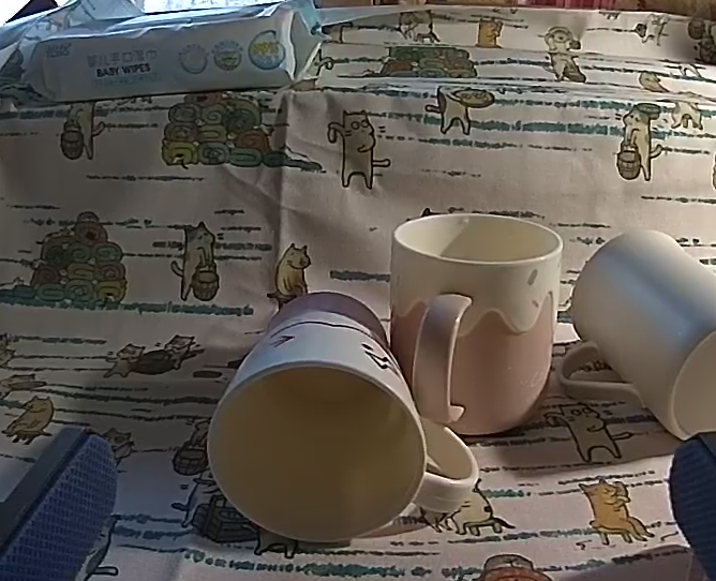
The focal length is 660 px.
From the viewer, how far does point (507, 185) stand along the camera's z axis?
1.415ft

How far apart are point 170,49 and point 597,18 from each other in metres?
0.371

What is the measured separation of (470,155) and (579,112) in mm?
83

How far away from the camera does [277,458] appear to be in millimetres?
234

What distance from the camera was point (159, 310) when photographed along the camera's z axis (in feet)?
1.425

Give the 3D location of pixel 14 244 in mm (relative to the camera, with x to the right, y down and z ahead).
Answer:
(-250, -29, 433)

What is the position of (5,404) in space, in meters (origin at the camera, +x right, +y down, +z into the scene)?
(-0.200, 0.067, 0.334)

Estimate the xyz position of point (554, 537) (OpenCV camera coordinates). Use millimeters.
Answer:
(77, 100, 242)

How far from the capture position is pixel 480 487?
0.277 metres

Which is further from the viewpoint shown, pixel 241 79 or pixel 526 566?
pixel 241 79

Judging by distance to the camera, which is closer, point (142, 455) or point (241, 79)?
point (142, 455)

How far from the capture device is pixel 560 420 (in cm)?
32.2

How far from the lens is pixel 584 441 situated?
306 millimetres

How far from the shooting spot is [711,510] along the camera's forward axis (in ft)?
0.304

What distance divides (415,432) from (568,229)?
0.257m

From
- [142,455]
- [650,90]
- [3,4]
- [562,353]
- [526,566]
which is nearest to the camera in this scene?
[526,566]

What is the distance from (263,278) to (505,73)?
247mm

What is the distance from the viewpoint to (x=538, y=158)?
16.77 inches

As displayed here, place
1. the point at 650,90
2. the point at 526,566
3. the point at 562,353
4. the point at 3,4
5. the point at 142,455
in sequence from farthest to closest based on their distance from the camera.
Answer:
the point at 3,4 > the point at 650,90 > the point at 562,353 > the point at 142,455 > the point at 526,566

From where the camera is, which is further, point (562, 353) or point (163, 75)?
point (163, 75)

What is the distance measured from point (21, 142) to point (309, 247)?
0.742 ft

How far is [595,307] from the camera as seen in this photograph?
1.130ft

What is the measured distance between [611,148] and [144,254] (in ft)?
1.085
